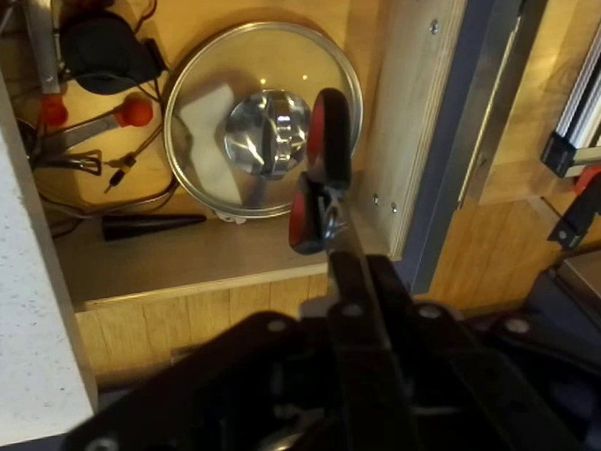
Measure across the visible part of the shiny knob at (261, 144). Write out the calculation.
Real size ≈ 7.6 cm
Edge pixels: (255, 176), (274, 89)
Apparent size = √((274 - 255)² + (176 - 89)²) = 89 px
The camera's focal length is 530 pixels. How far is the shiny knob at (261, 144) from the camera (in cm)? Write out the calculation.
Distance from the camera = focal length × real size / apparent size = 530 × 7.6 / 89 = 45.3 cm
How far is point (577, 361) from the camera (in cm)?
10.7
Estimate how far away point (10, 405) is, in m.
0.386
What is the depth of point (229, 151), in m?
0.450
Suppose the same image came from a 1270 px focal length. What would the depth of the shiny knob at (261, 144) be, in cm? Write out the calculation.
Distance from the camera = focal length × real size / apparent size = 1270 × 7.6 / 89 = 108.4 cm
